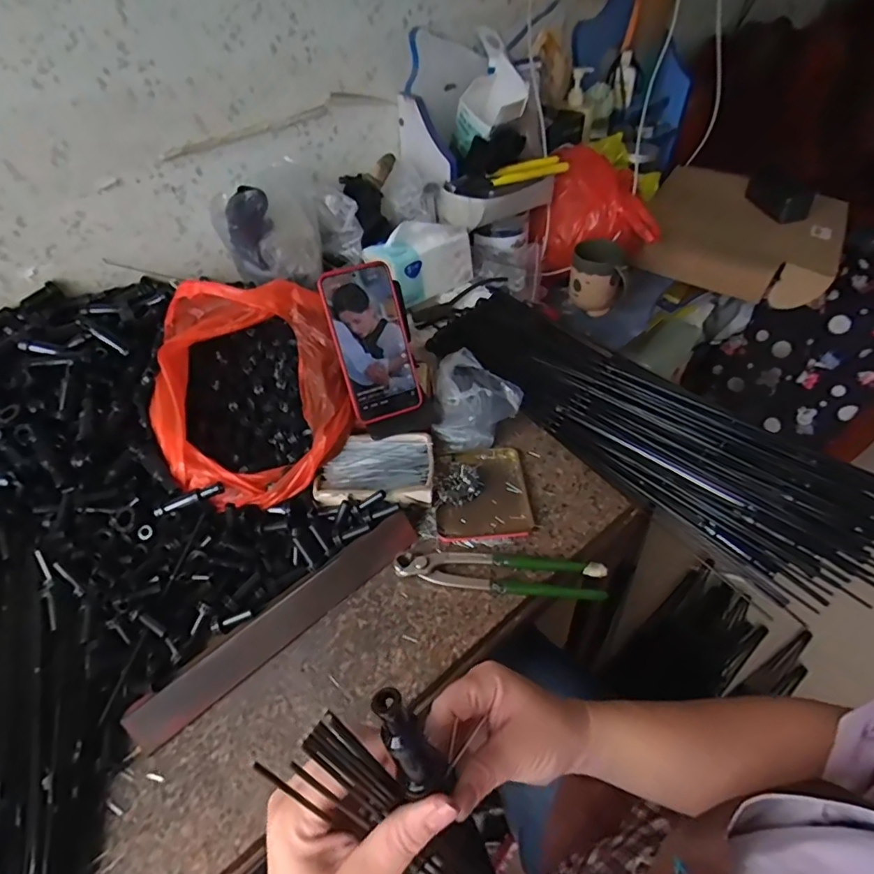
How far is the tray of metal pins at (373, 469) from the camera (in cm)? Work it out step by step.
Edges: (314, 483), (433, 481)
Actual span across the view ≈ 13.1 cm
Apparent span = sqrt((433 - 314)^2 + (483 - 481)^2) = 119 px
Focal length ≈ 520 px
Distance from the camera = focal length * actual span / apparent span = 520 * 13.1 / 119 = 57.2 cm
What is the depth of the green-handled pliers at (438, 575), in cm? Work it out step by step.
Edges: (393, 562), (605, 577)
Actual span across the view ≈ 20.3 cm
Apparent span = sqrt((605 - 393)^2 + (577 - 562)^2) = 213 px
Distance from the camera = focal length * actual span / apparent span = 520 * 20.3 / 213 = 49.6 cm
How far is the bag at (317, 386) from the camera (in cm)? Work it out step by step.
Edges: (266, 283), (266, 508)
Actual span across the view ≈ 24.5 cm
Apparent span = 508 - 283 = 225 px
Distance from the camera = focal length * actual span / apparent span = 520 * 24.5 / 225 = 56.6 cm
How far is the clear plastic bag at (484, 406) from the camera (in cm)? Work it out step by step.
Edges: (465, 349), (465, 451)
Actual span across the view ≈ 12.4 cm
Apparent span = 451 - 349 = 102 px
Distance from the camera = focal length * actual span / apparent span = 520 * 12.4 / 102 = 63.2 cm
